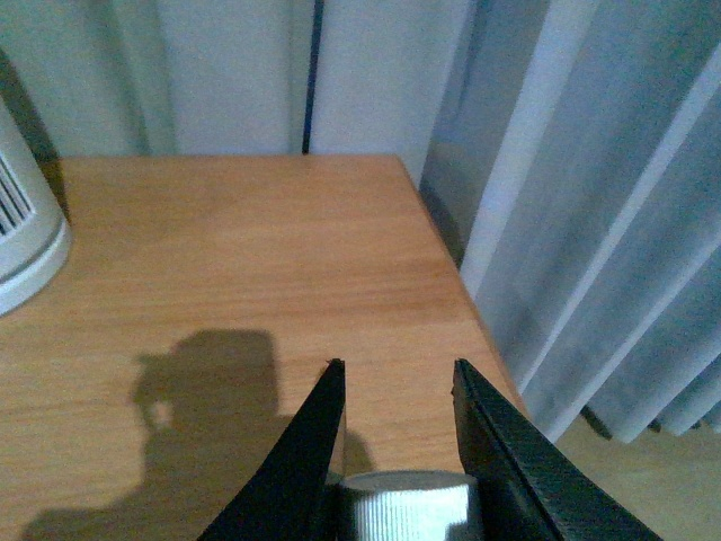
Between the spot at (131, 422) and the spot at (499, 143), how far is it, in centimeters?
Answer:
30.7 centimeters
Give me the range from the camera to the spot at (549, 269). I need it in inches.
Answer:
19.4 inches
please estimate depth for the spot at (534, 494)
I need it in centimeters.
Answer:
6.4 centimeters
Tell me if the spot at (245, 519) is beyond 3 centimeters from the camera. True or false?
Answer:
true
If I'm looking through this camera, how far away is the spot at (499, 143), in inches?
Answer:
13.6 inches
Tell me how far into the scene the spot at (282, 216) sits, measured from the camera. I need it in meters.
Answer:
0.336 meters
